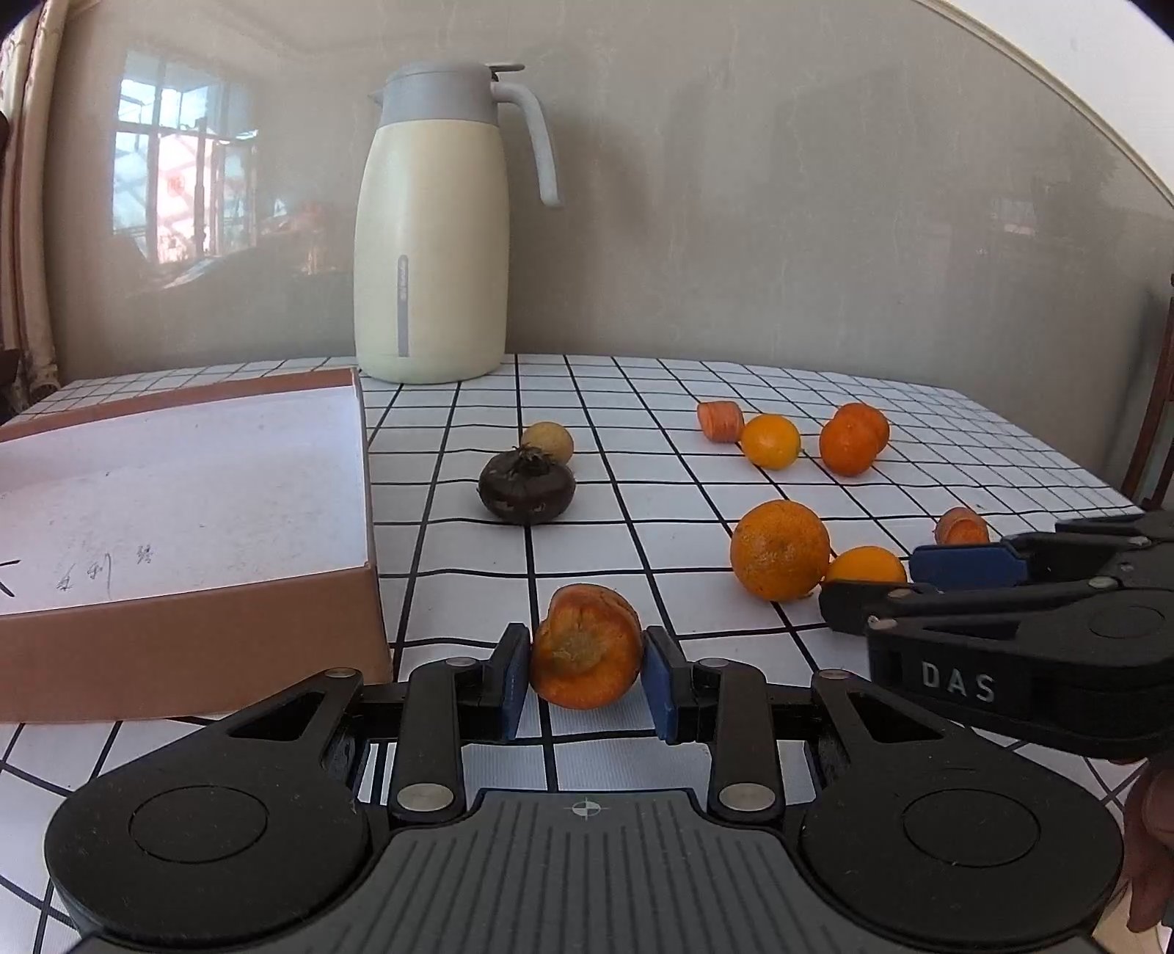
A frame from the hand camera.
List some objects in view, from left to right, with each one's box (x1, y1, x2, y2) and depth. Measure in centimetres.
- beige thermos jug: [354, 62, 561, 383], 37.6 cm
- dark brown chestnut: [478, 445, 576, 525], 24.1 cm
- small tan round nut: [522, 421, 574, 465], 29.2 cm
- orange fruit: [730, 500, 831, 601], 19.5 cm
- orange fruit: [740, 414, 801, 470], 31.4 cm
- orange fruit: [819, 414, 879, 476], 31.4 cm
- orange fruit: [825, 545, 908, 583], 18.9 cm
- orange fruit: [835, 402, 890, 454], 34.2 cm
- orange fruit: [935, 506, 990, 545], 23.0 cm

